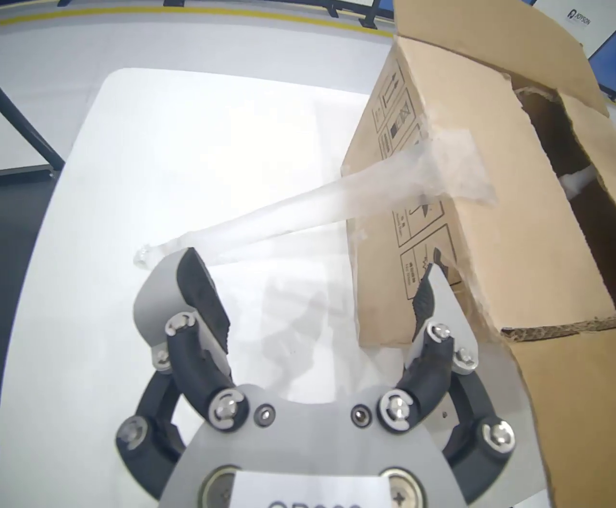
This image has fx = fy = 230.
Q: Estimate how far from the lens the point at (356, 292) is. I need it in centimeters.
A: 25.4cm.
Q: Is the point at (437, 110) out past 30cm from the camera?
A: No.
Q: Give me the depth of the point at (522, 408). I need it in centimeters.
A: 24.5cm.
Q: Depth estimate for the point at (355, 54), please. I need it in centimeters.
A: 159.6cm.
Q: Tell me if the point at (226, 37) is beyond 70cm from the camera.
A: Yes.
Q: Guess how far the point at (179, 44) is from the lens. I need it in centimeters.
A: 133.4cm.
